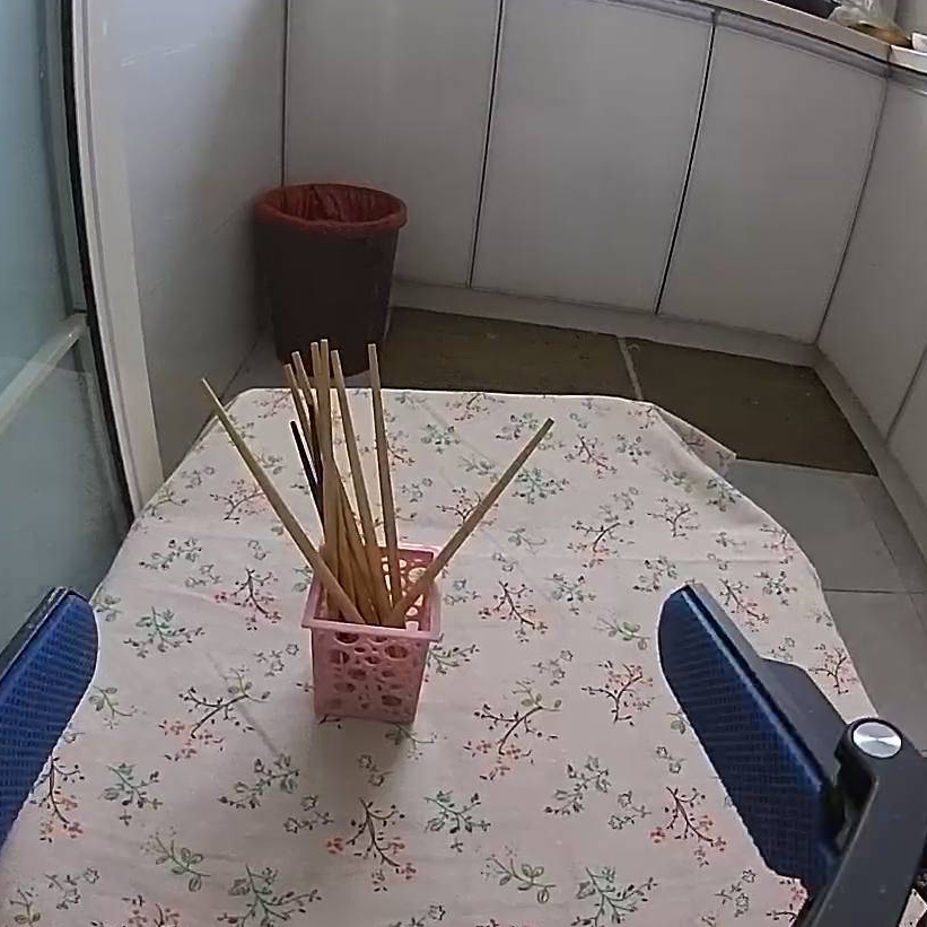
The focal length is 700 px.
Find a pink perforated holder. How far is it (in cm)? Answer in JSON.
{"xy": [374, 650], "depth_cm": 39.4}
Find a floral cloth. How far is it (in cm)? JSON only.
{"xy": [383, 851], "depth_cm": 35.4}
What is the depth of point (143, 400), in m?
0.61
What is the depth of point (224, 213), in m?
1.08
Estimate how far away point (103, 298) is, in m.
0.50
